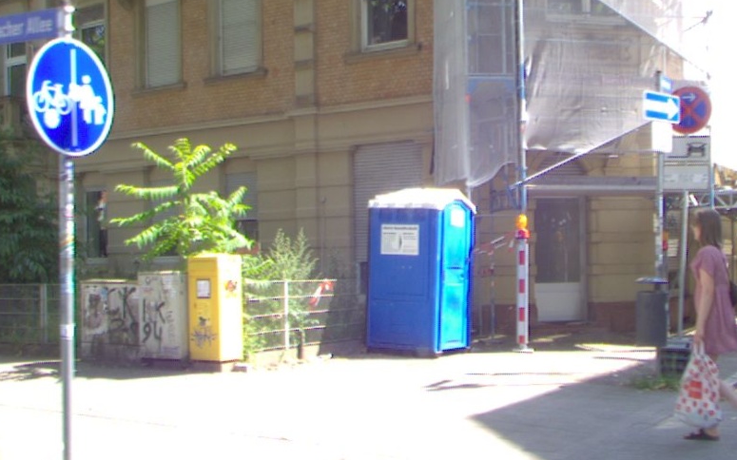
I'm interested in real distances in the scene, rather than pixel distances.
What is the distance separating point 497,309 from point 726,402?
30.6ft

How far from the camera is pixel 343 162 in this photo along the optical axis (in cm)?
1786

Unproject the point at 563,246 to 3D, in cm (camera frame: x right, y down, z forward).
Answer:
(359, 30, 1702)

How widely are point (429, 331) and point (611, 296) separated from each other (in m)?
5.43

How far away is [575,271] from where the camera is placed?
17.0 metres

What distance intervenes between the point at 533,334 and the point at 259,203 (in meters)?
6.43

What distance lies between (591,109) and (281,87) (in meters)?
6.16

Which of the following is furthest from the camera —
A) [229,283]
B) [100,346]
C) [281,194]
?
[281,194]

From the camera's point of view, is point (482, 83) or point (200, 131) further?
point (200, 131)

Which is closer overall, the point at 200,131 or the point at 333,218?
the point at 333,218

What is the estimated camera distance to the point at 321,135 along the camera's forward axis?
18.1 meters

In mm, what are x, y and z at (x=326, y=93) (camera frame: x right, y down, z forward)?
(-790, -2518, 18084)

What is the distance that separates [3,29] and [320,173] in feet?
42.0

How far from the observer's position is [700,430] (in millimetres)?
7124

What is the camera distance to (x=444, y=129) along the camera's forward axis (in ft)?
50.1

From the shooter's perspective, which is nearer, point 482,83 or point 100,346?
point 100,346

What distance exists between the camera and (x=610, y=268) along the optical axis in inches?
661

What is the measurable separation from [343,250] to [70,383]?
25.8 feet

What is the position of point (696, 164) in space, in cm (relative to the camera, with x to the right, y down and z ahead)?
(409, -78, 1153)

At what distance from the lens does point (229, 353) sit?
11033 mm

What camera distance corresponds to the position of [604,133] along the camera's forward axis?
16.7 meters

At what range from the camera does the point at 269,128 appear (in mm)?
19020

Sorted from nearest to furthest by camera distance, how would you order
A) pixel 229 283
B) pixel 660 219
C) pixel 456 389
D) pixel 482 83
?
pixel 456 389, pixel 229 283, pixel 482 83, pixel 660 219
